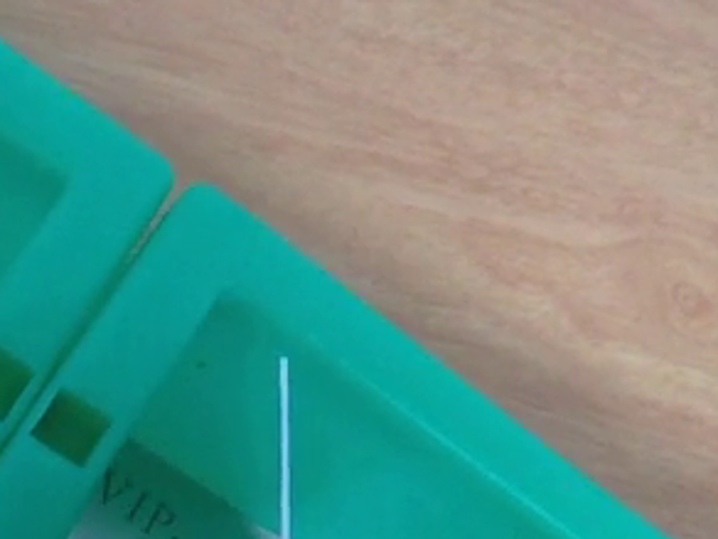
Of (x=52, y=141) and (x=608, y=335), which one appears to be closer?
(x=52, y=141)

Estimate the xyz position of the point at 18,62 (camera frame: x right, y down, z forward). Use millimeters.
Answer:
(-41, -25, 117)

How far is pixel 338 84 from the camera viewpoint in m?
0.238

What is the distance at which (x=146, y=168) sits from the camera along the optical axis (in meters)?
0.120

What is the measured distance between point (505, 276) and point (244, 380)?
0.117m

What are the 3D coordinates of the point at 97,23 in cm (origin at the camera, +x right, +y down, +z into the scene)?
(-5.7, -5.3, 21.2)

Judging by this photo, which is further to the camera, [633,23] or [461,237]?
[633,23]

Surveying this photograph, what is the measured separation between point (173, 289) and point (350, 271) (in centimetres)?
10.8

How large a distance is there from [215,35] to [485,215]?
79 mm

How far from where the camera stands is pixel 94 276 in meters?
0.113

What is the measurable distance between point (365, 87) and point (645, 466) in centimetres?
11.7

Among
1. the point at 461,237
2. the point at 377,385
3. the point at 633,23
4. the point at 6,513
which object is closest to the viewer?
the point at 6,513

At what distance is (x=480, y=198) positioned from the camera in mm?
248

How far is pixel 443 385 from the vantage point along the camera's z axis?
0.131 meters

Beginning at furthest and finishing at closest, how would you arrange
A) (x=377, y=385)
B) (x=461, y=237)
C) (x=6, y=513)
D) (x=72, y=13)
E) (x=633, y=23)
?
(x=633, y=23), (x=461, y=237), (x=72, y=13), (x=377, y=385), (x=6, y=513)

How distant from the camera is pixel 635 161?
0.280 metres

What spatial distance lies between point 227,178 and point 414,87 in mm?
61

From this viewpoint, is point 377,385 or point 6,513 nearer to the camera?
point 6,513

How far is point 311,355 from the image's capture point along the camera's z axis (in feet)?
0.413

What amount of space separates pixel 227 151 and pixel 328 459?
0.302 feet

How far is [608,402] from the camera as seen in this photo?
246 mm

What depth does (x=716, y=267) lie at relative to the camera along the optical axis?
0.923ft

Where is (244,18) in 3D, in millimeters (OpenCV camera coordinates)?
(-27, -58, 232)
